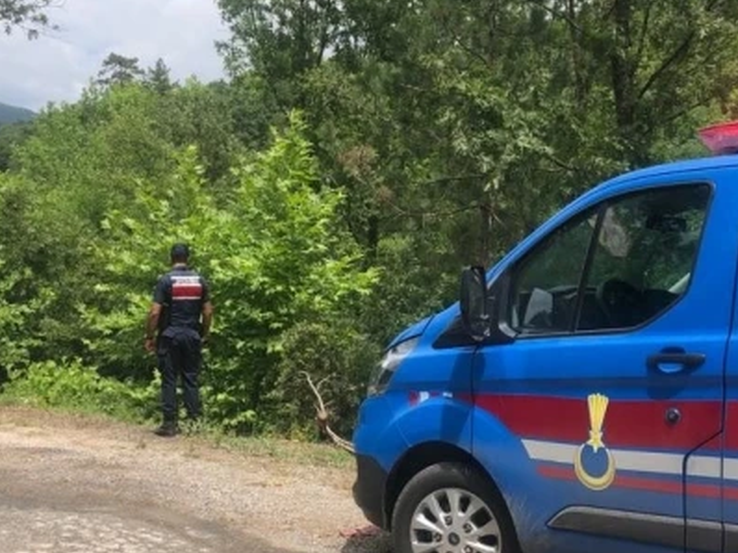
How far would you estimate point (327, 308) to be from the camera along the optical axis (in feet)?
44.6

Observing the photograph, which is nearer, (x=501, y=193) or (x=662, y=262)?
(x=662, y=262)

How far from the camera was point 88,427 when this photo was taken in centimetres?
1062

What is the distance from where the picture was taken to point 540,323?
4.96 m

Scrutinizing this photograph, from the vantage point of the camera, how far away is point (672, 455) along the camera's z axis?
4.29 meters

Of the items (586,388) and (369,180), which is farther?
(369,180)

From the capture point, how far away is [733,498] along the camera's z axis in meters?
4.12

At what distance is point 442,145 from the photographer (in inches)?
494

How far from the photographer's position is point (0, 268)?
61.2ft

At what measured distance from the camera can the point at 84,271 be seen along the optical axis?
2039 cm

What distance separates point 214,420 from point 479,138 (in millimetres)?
4775

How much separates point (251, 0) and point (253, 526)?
24.4 m

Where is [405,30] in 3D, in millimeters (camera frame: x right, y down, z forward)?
(617, -4250, 18469)

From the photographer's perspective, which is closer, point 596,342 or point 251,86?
point 596,342

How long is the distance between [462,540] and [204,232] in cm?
1017

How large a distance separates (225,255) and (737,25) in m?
6.98

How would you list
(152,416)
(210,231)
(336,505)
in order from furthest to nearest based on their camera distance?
1. (210,231)
2. (152,416)
3. (336,505)

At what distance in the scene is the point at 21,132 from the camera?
78.1 metres

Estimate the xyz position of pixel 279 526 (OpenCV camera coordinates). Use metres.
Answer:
(-0.58, 1.62, 6.69)

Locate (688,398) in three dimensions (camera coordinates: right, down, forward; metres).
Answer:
(1.29, 0.49, 4.27)

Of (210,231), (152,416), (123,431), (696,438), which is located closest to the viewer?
(696,438)

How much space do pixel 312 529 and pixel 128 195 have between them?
2575 cm

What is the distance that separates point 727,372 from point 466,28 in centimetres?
1157
